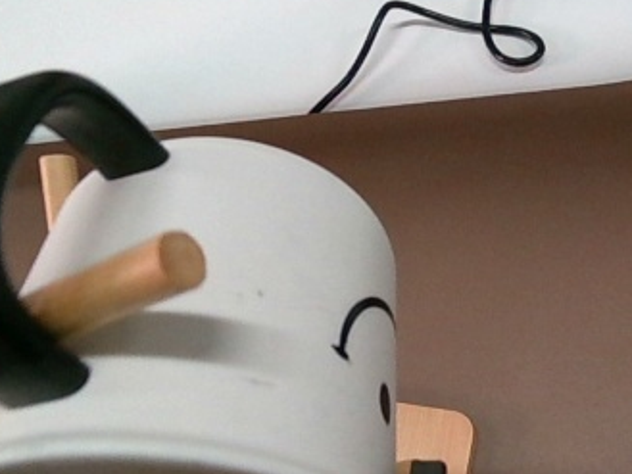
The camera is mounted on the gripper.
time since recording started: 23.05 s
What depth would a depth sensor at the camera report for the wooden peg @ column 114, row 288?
0.120m
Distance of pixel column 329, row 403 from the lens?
0.134m
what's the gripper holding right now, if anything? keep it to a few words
nothing that i can see
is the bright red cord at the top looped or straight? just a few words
looped, but it's black, not red
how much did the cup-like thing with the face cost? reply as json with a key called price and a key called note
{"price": null, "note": "can't tell the price from the photo"}
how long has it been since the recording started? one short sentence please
it's been 23.05 s since the recording started.
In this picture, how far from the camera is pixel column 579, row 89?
0.500m
